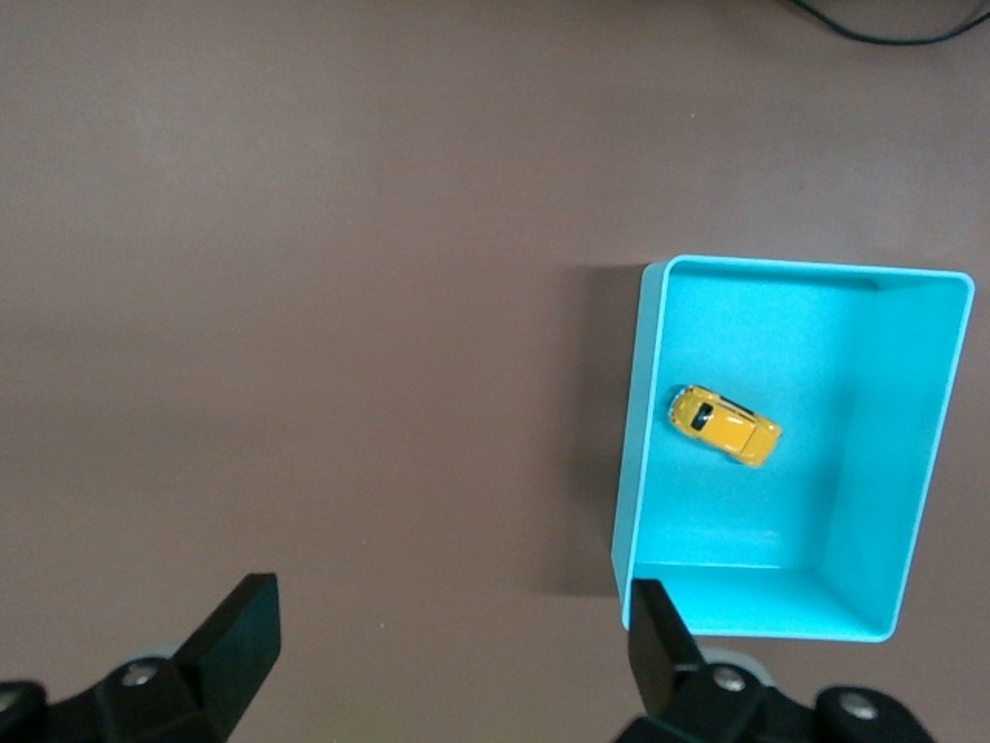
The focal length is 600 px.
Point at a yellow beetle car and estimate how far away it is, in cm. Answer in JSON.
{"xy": [703, 414], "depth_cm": 54.1}
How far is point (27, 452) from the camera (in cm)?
56.8
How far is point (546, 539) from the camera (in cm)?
59.8
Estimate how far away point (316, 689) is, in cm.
63.0
